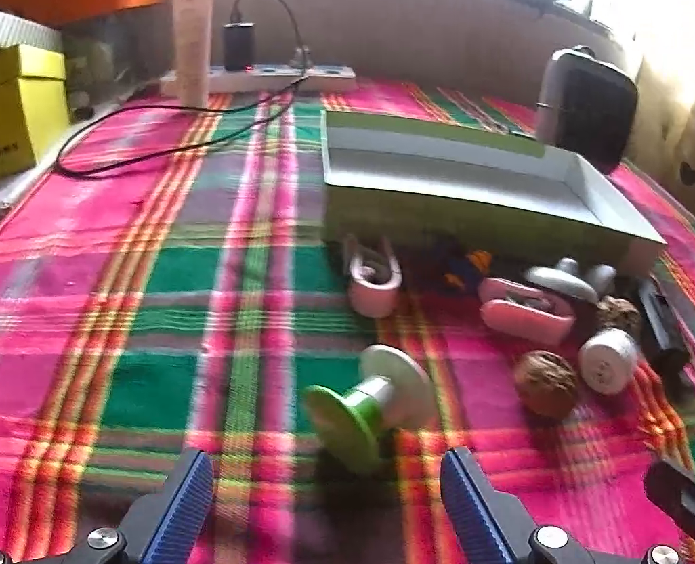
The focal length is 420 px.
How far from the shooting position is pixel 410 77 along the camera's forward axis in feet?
2.224

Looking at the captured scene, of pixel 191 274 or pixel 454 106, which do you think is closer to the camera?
pixel 191 274

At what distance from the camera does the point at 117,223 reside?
236 mm

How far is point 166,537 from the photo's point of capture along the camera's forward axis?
0.224 feet

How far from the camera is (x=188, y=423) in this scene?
13.9 centimetres

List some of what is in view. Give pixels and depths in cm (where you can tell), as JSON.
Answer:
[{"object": "pink holder", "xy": [373, 284], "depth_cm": 19.7}, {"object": "power strip", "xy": [258, 76], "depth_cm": 48.6}, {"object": "open green box", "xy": [468, 191]}, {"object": "white cap", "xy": [608, 360], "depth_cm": 16.1}, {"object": "walnut", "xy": [545, 383], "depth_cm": 14.5}, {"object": "pink clip", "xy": [525, 316], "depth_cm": 18.5}]

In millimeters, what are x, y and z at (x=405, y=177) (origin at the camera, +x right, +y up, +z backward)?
(44, 81, -311)

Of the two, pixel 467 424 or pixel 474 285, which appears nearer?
pixel 467 424

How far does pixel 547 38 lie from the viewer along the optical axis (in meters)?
0.631

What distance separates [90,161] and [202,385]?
27.5cm

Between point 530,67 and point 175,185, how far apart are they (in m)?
0.698

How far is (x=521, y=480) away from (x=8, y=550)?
0.191 metres

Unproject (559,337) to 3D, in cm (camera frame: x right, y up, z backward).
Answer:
(10.5, -2.4, -18.7)

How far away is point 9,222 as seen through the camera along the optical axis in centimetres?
23.6

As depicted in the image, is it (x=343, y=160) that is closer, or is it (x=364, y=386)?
(x=364, y=386)

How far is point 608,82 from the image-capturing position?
35.5 centimetres

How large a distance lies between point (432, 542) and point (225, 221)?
0.205 m

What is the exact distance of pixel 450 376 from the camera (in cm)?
16.9
